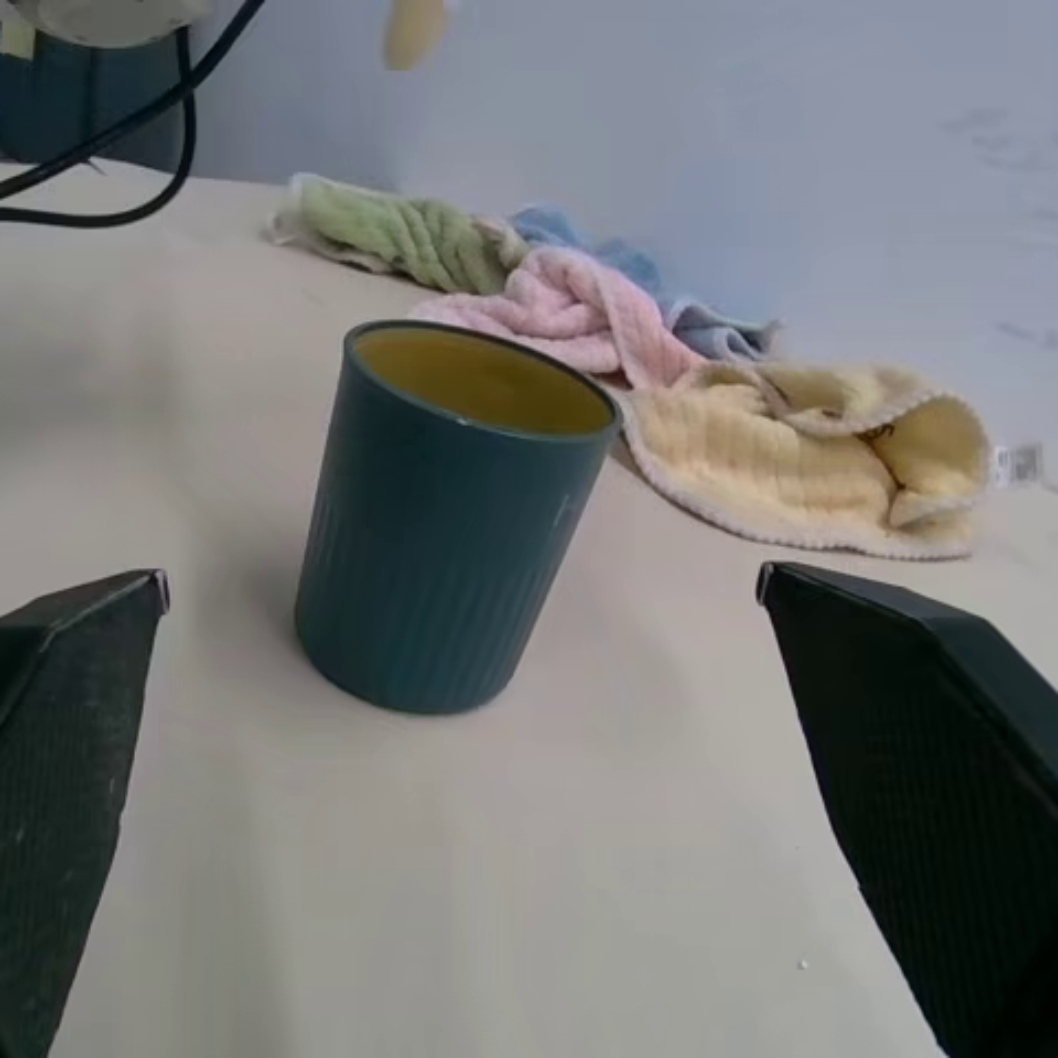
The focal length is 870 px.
- Before I do anything, I need to know how wide the mug is. Roughly is fine. Tell me briefly.
- The physical width of the mug comes out to 3 inches.
- Work out how long the mug is. Roughly is fine. Tell me briefly.
- The maximum extent of the mug is roughly 5 inches.
